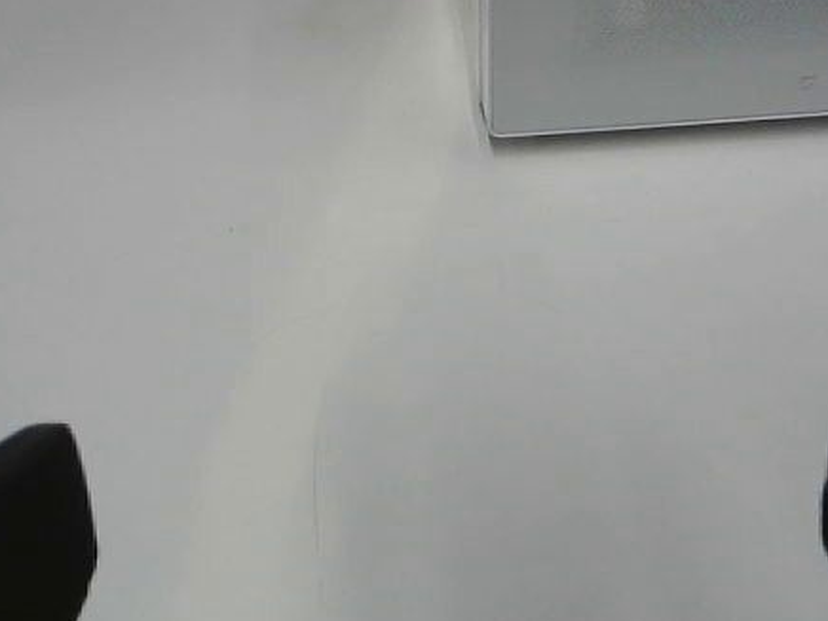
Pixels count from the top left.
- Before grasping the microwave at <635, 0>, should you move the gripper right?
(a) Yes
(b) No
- (a)
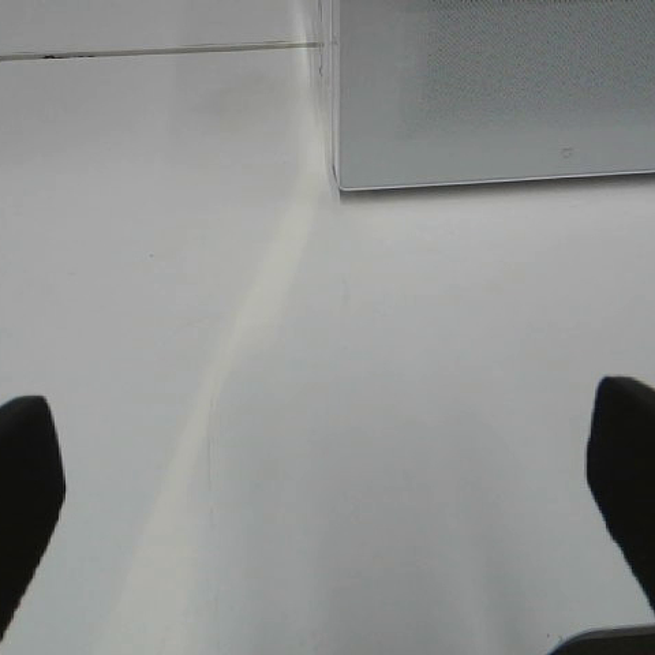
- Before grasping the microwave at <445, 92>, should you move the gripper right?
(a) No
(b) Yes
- (b)
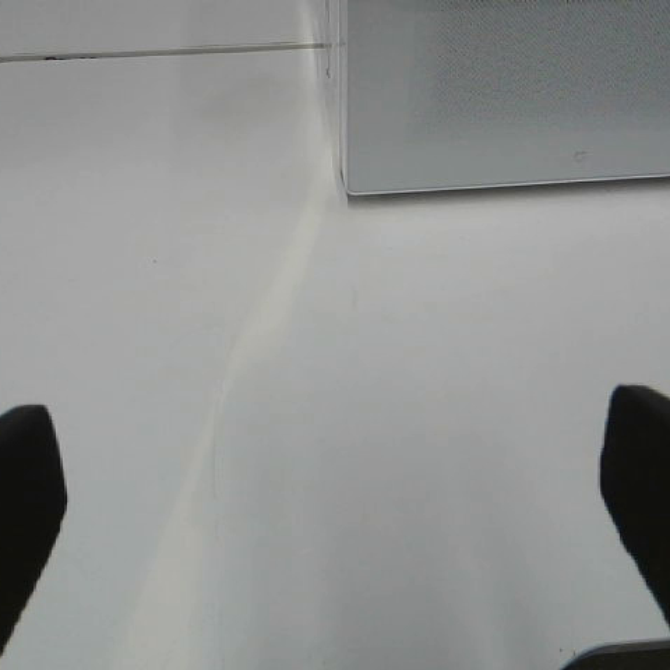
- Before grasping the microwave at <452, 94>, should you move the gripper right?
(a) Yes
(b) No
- (a)
